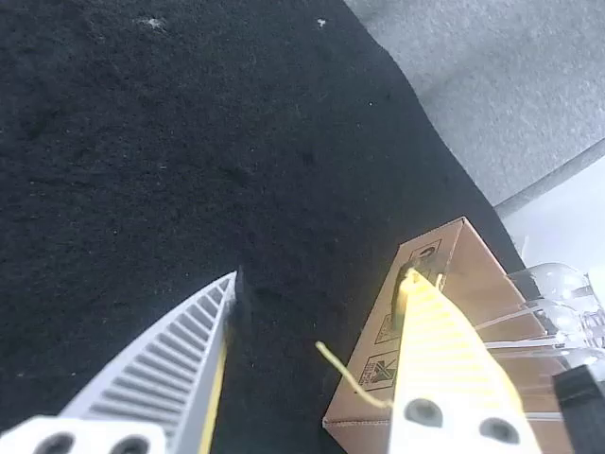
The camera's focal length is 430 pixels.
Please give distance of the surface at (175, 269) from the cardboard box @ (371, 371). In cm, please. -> About 10.8 cm.
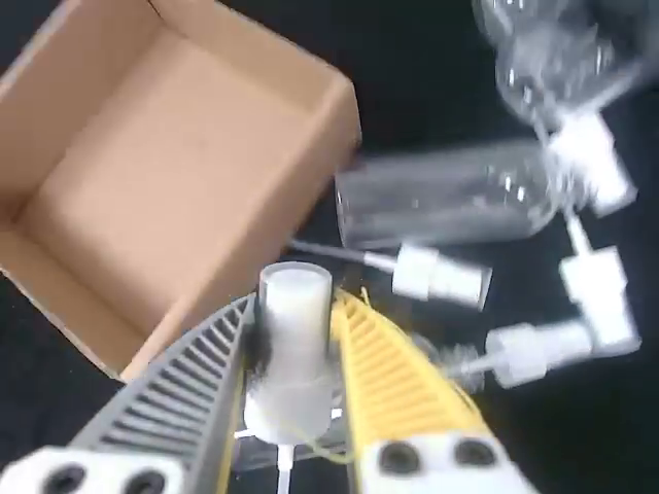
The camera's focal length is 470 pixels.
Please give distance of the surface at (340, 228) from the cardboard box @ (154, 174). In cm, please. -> About 12.6 cm.
